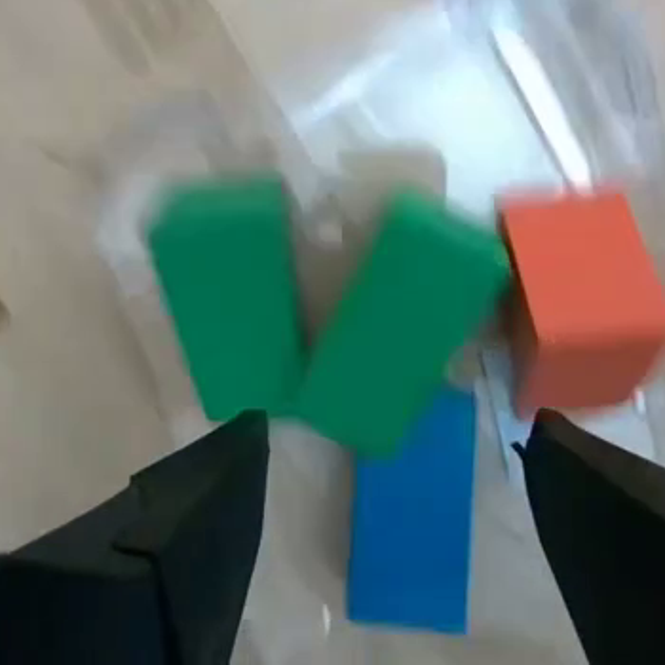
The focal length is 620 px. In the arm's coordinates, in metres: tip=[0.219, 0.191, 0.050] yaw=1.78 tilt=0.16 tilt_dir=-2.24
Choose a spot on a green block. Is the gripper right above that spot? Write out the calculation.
Green block: pixel (428, 284)
Going straight down, the gripper lands at: (409, 375)
Gap right in the picture ≈ 0.004 m
Gap up in the picture ≈ 0.022 m
Picture right, in the arm's axes = (cos(yaw), sin(yaw)) = (cos(1.78), sin(1.78)) = (-0.208, 0.978)
Picture up, in the arm's axes = (-sin(yaw), cos(yaw)) = (-0.978, -0.208)
Move = gap right × picture right + gap up × picture up = 0.004 × (-0.208, 0.978) + 0.022 × (-0.978, -0.208) = (-0.022, -0.001) m
Goal = tip + move = (0.219, 0.191) + (-0.022, -0.001) = (0.197, 0.190) m
Length of the move = √((-0.022)² + (-0.001)²) = 0.022 m
Lined up (within 0.02 m)? 0.022 ≥ 0.02, so no
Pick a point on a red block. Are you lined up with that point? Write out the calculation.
Red block: pixel (593, 325)
Going straight down, the gripper lands at: (409, 375)
Gap right in the picture ≈ 0.038 m
Gap up in the picture ≈ 0.014 m
Picture right, in the arm's axes = (cos(yaw), sin(yaw)) = (cos(1.78), sin(1.78)) = (-0.208, 0.978)
Picture up, in the arm's axes = (-sin(yaw), cos(yaw)) = (-0.978, -0.208)
Move = gap right × picture right + gap up × picture up = 0.038 × (-0.208, 0.978) + 0.014 × (-0.978, -0.208) = (-0.022, 0.034) m
Goal = tip + move = (0.219, 0.191) + (-0.022, 0.034) = (0.197, 0.225) m
Length of the move = √((-0.022)² + 0.034²) = 0.040 m
Lined up (within 0.02 m)? 0.040 ≥ 0.02, so no
